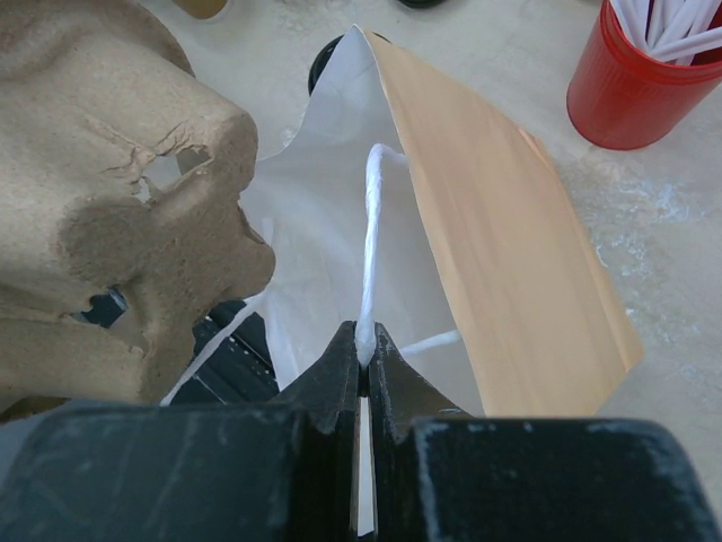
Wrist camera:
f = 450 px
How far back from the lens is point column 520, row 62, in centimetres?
Roughly 45.8 cm from the viewpoint.
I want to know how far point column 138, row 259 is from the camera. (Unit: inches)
Depth: 3.7 in.
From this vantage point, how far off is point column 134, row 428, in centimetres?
Point column 134, row 428 sits about 3.3 cm away.
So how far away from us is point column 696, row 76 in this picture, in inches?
Approximately 11.6 in.
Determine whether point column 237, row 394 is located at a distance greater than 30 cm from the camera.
yes
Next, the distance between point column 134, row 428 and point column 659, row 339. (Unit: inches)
It comes to 18.7 in.
